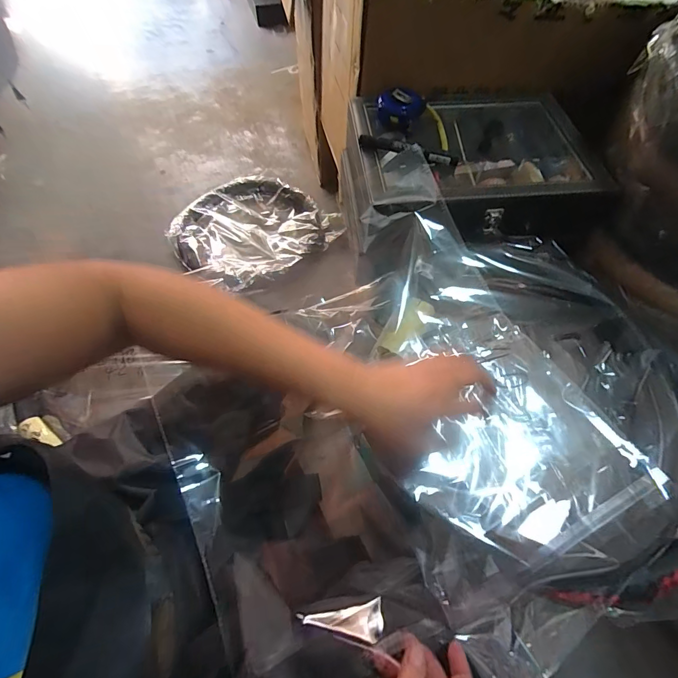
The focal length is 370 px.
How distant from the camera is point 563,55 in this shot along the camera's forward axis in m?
0.560

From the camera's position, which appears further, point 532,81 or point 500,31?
point 532,81

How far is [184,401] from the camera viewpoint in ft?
1.413

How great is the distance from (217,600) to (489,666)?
0.242 metres

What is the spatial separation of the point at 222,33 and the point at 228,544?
2183mm

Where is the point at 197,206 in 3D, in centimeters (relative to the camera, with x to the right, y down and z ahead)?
(-42.6, -40.2, 110.7)

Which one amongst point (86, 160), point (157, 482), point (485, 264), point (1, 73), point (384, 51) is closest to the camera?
point (157, 482)

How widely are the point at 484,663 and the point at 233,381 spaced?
0.347 metres

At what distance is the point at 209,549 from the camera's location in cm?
37.9

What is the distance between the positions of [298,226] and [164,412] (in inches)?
30.75

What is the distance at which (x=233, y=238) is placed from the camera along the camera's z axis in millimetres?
1096

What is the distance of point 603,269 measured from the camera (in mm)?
550

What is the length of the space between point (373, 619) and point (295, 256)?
0.863m

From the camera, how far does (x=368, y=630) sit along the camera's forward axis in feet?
1.060

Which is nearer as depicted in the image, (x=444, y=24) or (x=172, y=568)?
(x=172, y=568)

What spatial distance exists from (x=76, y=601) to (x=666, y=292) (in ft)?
2.340

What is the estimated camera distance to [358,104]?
0.583 metres

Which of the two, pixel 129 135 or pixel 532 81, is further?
pixel 129 135

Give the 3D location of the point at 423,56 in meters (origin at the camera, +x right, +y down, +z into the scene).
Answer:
(0.129, -0.433, 0.556)

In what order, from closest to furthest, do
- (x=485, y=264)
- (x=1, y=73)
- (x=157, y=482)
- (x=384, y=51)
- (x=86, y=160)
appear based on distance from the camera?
(x=157, y=482) < (x=485, y=264) < (x=384, y=51) < (x=1, y=73) < (x=86, y=160)

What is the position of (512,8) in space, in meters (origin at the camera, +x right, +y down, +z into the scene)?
(0.238, -0.454, 0.497)

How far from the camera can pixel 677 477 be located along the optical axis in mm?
388

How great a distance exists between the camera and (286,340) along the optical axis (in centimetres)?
30.4
